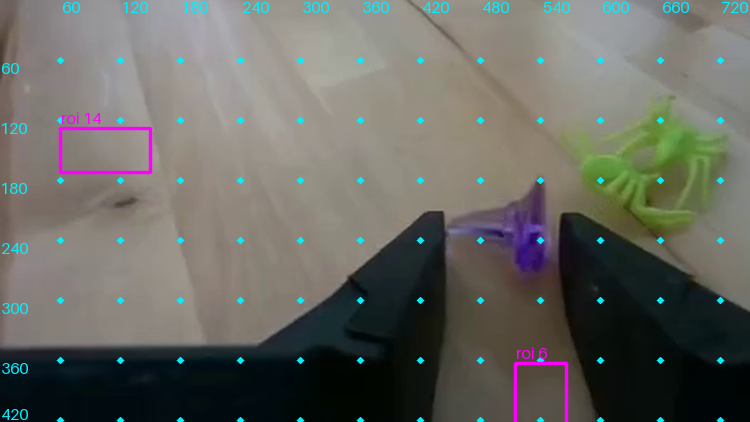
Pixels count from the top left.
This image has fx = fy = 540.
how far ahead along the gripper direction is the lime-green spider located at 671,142 Looks like 0.023 metres.
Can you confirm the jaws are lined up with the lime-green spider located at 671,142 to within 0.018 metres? no
